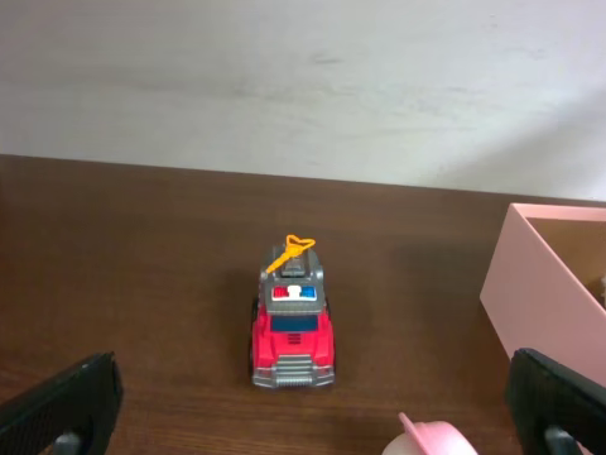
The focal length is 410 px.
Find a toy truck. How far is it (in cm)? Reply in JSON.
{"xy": [292, 358], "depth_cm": 27.8}
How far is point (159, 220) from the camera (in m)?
0.498
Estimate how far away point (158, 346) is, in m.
0.322
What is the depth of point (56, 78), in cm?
59.6
